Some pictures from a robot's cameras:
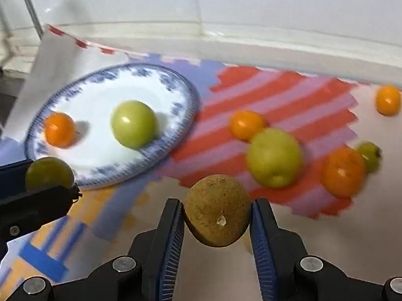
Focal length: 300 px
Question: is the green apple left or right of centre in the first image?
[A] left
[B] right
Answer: B

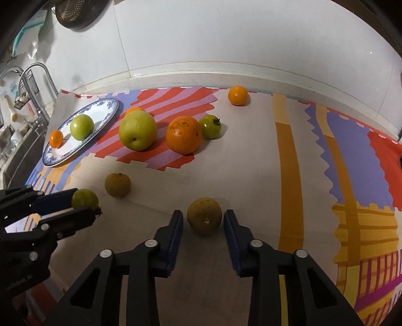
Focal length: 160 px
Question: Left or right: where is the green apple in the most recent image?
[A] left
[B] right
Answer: A

